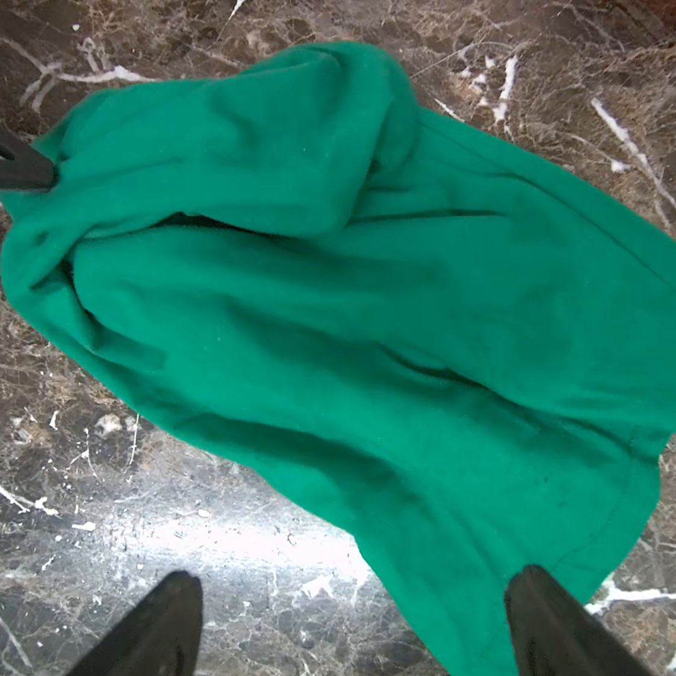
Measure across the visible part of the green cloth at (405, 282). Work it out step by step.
Physical size ≈ 23.3 cm
Opposite edges: (249, 466), (518, 149)
Apparent size = √((518 − 249)² + (466 − 149)²) = 416 px
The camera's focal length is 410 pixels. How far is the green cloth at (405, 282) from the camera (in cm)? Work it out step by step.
Distance from the camera = focal length × physical size / apparent size = 410 × 23.3 / 416 = 23.0 cm
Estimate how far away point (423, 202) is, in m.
0.240
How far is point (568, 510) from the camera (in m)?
0.236
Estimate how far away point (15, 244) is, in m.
0.200
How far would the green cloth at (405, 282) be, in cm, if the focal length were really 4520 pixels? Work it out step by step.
Distance from the camera = focal length × physical size / apparent size = 4520 × 23.3 / 416 = 253.2 cm
